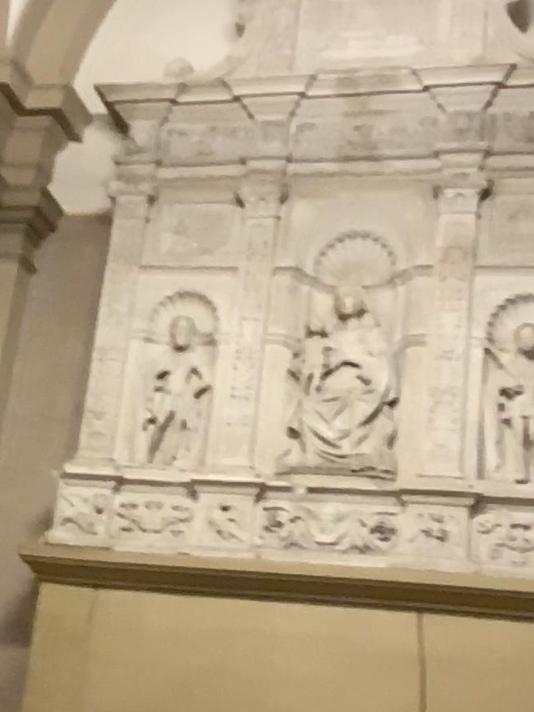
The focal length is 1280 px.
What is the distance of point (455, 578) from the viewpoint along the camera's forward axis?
443 centimetres

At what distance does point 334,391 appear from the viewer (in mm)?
4913

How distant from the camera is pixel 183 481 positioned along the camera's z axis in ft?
16.0

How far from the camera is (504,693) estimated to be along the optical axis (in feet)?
14.2

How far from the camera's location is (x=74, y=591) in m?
4.74

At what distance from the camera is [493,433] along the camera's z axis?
4.74 meters
